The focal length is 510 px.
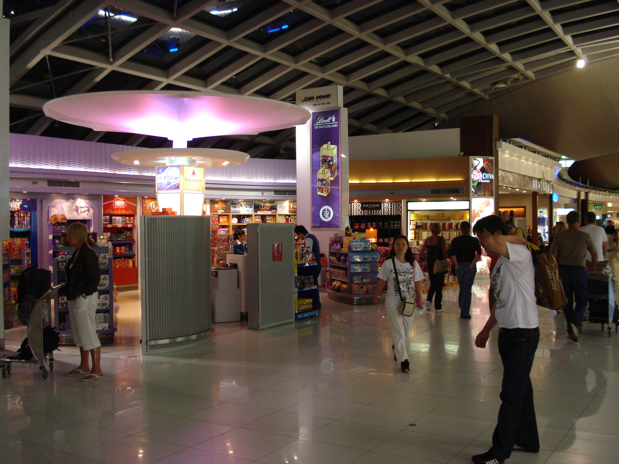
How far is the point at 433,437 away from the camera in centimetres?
357

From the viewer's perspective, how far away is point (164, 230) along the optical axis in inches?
248

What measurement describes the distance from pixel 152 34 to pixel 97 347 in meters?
9.91

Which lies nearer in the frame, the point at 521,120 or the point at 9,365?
the point at 9,365

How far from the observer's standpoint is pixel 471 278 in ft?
27.5

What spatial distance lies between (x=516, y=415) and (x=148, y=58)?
48.8 ft

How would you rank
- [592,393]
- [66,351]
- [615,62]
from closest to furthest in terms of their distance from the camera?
[592,393]
[66,351]
[615,62]

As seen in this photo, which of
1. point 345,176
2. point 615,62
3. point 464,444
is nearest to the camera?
point 464,444

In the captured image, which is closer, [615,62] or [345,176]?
[345,176]

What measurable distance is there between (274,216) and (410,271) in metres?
11.3

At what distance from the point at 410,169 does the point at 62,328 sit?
10.6m

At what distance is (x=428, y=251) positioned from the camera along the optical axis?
9.40 metres

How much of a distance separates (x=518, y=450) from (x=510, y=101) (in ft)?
80.8

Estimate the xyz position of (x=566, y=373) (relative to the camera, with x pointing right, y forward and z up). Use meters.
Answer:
(2.59, 5.15, -1.43)

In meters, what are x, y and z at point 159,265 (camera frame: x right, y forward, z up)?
(-1.82, 6.23, -0.41)

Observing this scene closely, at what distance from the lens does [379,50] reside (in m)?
17.5

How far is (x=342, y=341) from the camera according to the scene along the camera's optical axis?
271 inches

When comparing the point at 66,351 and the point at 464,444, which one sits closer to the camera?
the point at 464,444

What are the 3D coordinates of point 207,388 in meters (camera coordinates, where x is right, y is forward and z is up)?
(-0.98, 4.91, -1.50)

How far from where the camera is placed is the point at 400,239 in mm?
5480

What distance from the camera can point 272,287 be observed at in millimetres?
7906

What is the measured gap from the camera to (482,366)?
5477 mm

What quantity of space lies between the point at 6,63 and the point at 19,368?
13.0 ft
